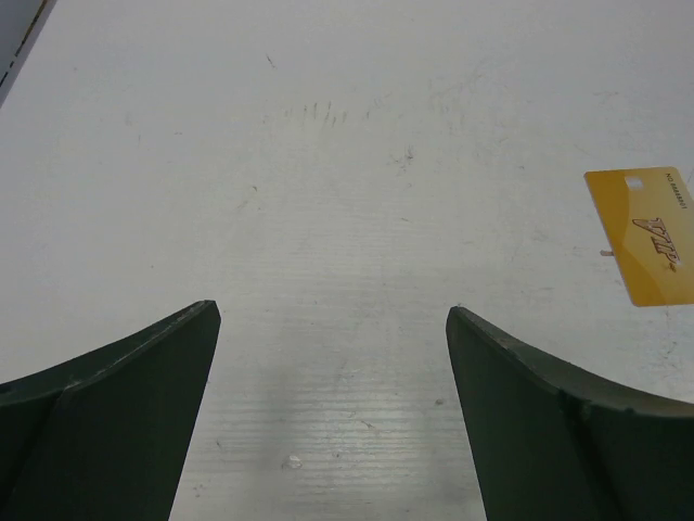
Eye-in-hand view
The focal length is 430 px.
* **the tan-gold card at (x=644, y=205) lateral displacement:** Right: 17.1 cm
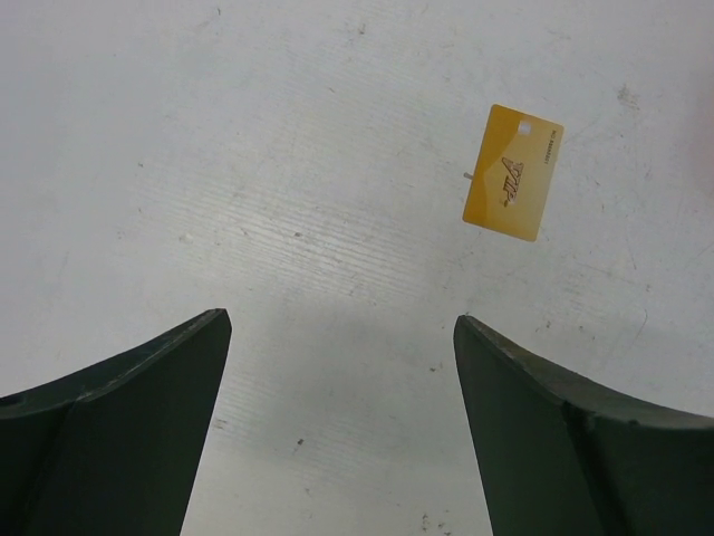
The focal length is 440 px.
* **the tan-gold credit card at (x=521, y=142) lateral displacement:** Right: 11.8 cm
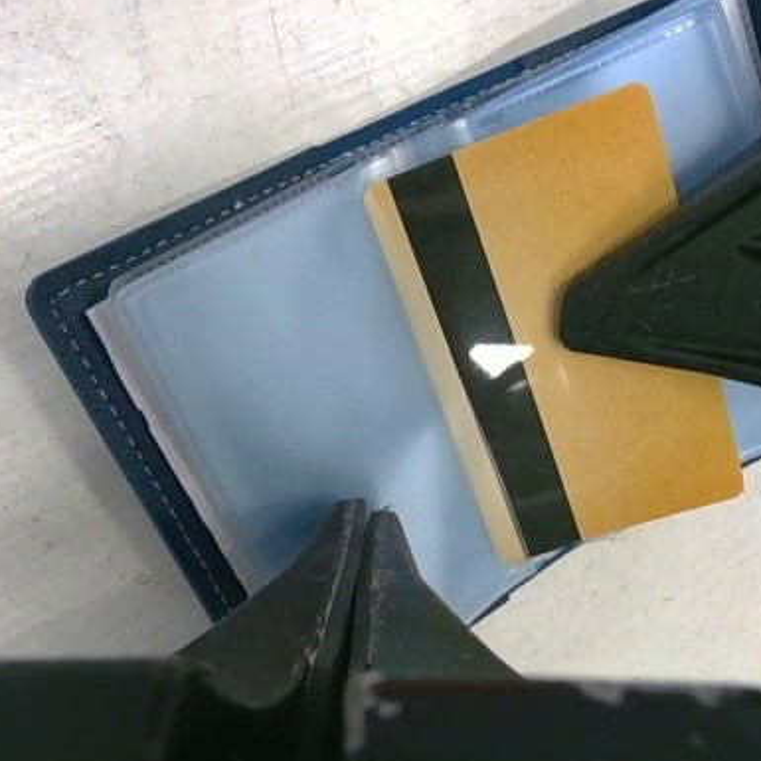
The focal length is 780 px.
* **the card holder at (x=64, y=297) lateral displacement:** Left: 4.8 cm
